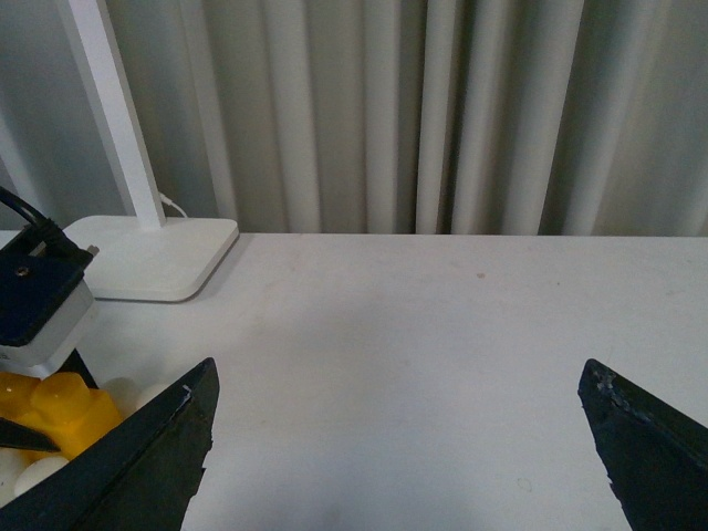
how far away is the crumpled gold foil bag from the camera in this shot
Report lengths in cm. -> no crumpled gold foil bag in this image
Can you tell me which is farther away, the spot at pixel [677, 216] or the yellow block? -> the spot at pixel [677, 216]
